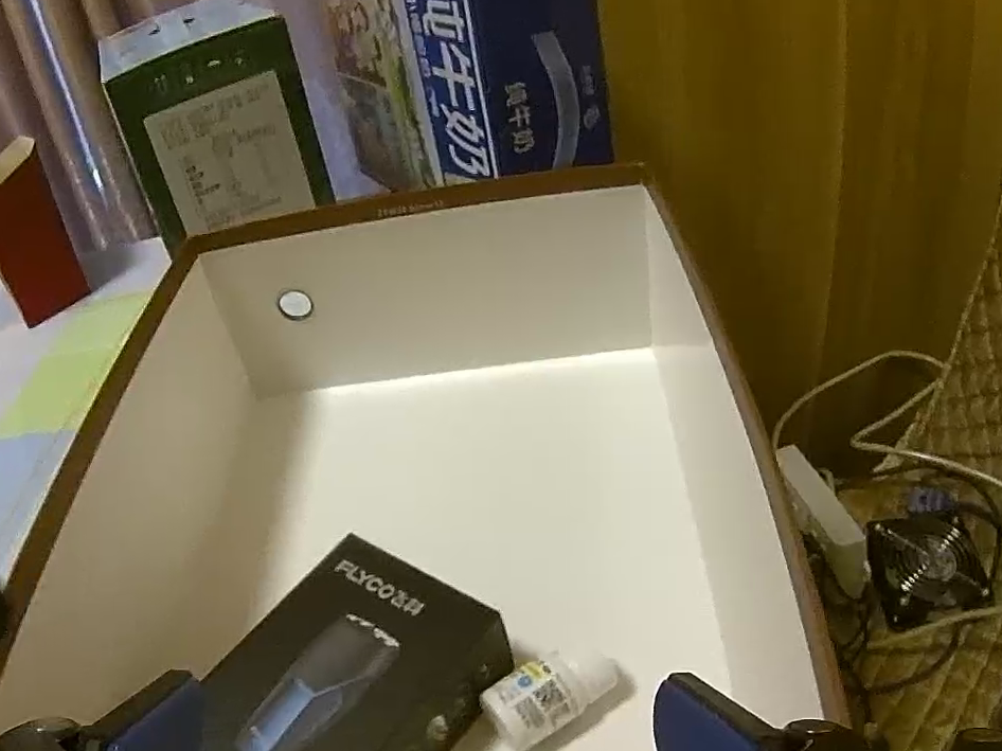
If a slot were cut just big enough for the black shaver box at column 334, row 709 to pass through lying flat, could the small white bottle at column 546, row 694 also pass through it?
Yes.
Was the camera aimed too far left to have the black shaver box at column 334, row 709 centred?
No.
